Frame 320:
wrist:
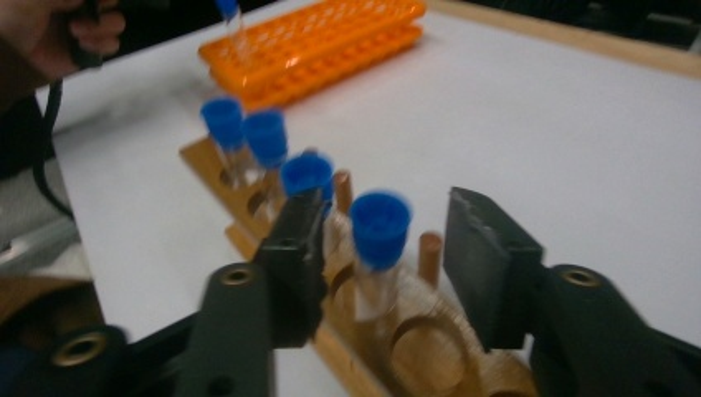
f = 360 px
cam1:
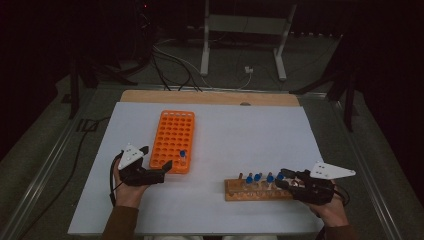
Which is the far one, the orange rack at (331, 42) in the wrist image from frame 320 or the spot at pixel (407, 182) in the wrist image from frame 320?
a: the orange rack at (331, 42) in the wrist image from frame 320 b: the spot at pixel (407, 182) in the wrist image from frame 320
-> a: the orange rack at (331, 42) in the wrist image from frame 320
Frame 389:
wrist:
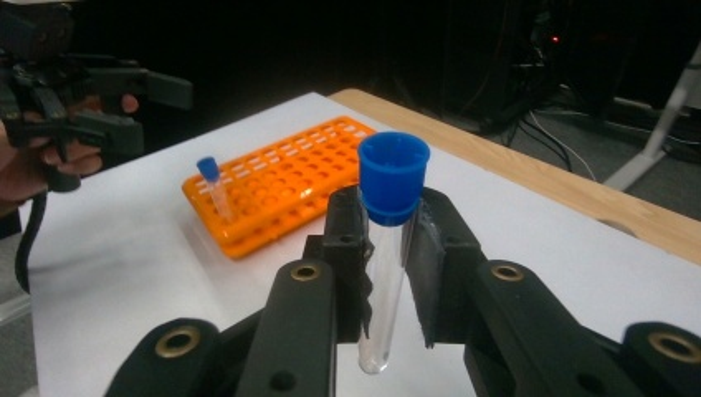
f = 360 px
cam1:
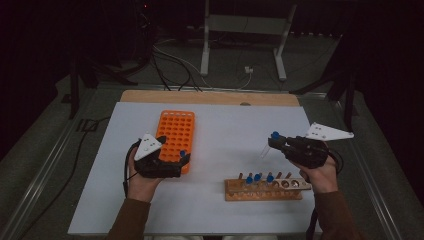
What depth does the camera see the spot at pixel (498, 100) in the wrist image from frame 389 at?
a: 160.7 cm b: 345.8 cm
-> a: 160.7 cm
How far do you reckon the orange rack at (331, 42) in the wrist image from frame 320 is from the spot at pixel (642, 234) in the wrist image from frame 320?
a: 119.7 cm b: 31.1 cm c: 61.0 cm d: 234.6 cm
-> b: 31.1 cm
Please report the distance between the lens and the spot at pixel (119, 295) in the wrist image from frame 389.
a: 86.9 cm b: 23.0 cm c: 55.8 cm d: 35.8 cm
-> d: 35.8 cm
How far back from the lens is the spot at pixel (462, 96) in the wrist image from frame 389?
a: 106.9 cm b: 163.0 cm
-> b: 163.0 cm
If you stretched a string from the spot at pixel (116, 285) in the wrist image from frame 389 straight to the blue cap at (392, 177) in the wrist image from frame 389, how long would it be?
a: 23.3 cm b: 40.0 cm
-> b: 40.0 cm
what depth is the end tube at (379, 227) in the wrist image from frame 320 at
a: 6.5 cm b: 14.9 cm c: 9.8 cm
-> c: 9.8 cm
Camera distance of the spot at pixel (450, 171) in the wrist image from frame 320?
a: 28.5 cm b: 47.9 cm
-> a: 28.5 cm
